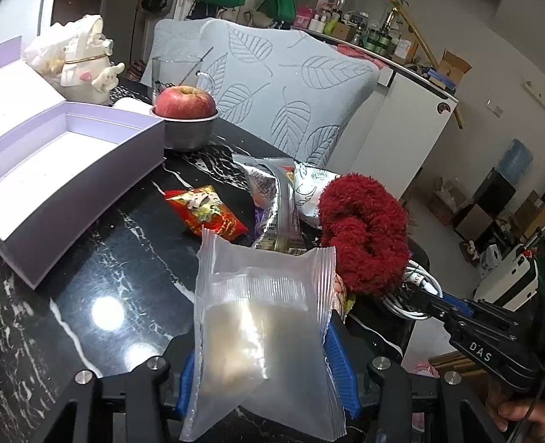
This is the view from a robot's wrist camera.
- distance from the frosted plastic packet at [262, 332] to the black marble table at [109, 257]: 17 centimetres
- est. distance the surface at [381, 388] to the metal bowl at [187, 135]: 32 centimetres
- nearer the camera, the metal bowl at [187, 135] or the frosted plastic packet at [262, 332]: the frosted plastic packet
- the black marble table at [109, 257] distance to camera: 18 centimetres
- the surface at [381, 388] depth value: 6 centimetres
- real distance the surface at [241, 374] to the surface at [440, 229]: 246 centimetres
